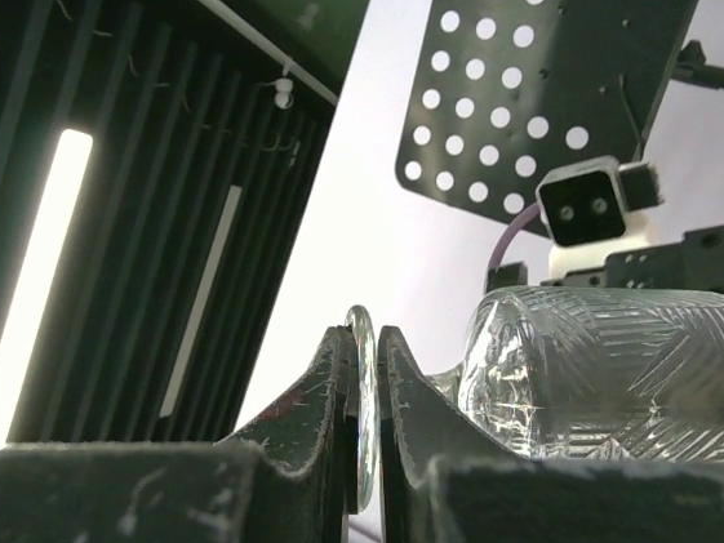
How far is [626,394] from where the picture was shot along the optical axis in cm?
15.5

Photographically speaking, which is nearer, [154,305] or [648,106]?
[648,106]

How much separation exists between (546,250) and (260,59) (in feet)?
6.026

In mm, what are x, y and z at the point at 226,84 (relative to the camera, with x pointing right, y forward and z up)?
(-549, 2272, 762)

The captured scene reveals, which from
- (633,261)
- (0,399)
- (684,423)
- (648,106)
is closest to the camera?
(684,423)

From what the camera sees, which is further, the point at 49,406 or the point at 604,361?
the point at 49,406

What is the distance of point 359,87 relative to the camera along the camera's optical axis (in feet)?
3.058

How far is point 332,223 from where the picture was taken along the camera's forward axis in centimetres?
94.9

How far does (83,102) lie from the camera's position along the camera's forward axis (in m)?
1.764

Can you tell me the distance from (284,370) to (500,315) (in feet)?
2.763

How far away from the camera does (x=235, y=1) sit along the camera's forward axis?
6.514ft

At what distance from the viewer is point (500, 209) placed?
0.625m

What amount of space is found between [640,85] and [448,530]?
58.7cm

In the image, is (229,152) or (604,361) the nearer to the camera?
(604,361)

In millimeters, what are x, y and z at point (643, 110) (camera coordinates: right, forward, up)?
(271, 522, 156)

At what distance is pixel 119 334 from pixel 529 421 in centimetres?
235.3

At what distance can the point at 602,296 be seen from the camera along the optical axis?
0.172 metres

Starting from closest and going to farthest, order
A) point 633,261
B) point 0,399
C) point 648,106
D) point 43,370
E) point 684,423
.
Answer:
point 684,423, point 633,261, point 648,106, point 0,399, point 43,370

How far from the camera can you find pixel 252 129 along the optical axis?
2.490 metres

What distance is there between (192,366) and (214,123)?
46.23 inches

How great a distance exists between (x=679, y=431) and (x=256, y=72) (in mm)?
2456

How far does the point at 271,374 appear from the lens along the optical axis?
992mm

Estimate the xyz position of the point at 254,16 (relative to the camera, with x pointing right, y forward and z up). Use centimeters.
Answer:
(-40.1, 208.3, 95.9)
